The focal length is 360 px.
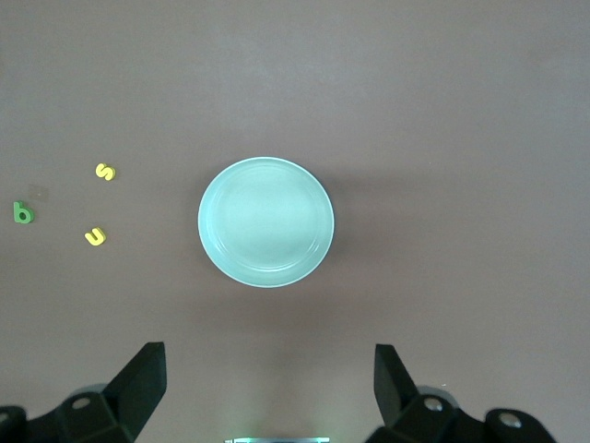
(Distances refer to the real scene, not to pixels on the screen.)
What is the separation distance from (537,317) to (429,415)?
617mm

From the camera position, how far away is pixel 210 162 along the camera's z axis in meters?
0.52

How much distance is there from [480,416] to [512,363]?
11.6cm

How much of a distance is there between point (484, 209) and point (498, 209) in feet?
0.07

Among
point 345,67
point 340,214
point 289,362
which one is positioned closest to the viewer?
point 345,67

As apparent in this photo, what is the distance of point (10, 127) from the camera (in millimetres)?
507

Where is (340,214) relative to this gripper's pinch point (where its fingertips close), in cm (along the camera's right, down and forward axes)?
(7.6, -7.2, 37.9)

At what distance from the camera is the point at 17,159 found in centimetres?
51.9

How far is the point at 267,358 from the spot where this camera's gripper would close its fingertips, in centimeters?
47.7

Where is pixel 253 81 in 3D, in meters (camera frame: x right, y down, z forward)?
(-0.060, -0.195, 0.492)

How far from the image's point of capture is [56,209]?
539 millimetres

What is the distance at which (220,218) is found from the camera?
1.757 feet

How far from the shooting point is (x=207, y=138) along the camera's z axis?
512mm

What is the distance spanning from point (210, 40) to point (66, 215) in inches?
13.34

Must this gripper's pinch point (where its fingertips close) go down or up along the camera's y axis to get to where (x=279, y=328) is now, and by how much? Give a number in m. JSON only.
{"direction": "down", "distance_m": 0.115}

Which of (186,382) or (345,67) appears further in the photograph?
(186,382)

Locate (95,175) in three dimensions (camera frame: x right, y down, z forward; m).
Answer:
(-0.300, -0.070, 0.526)

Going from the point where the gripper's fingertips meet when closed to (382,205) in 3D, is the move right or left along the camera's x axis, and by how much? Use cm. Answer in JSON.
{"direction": "right", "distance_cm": 13.9}

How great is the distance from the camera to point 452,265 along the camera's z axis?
56.4 centimetres

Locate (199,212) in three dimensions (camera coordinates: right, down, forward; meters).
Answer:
(-0.141, -0.015, 0.515)

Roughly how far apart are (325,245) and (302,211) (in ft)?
0.20

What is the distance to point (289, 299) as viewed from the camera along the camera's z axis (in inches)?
22.81

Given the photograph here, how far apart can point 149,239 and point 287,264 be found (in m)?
0.22

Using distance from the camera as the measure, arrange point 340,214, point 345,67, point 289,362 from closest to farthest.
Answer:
point 345,67, point 340,214, point 289,362

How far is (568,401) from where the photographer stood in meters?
0.63

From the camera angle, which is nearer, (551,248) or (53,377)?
(551,248)

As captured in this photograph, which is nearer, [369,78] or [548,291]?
[369,78]
